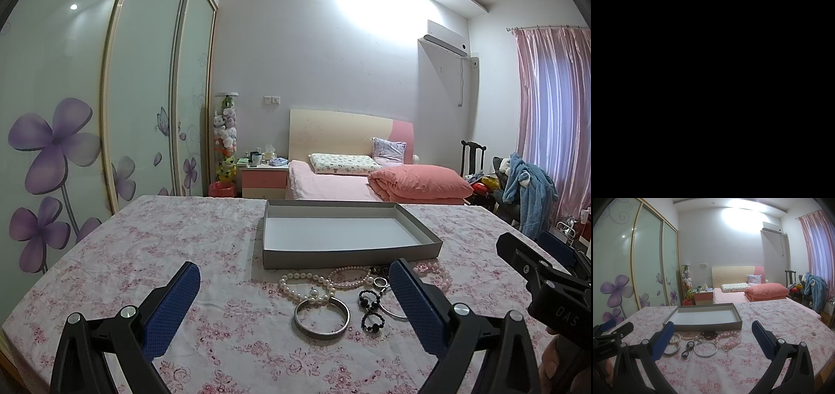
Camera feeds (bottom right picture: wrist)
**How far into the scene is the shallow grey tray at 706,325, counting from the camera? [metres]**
0.326 metres.

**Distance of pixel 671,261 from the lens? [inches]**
75.3 inches.

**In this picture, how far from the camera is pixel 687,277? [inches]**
87.7 inches.

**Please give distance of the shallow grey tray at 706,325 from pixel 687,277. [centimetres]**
208.6 centimetres.

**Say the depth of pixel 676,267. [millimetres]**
2151 millimetres.

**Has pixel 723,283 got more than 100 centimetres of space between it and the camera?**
Yes.

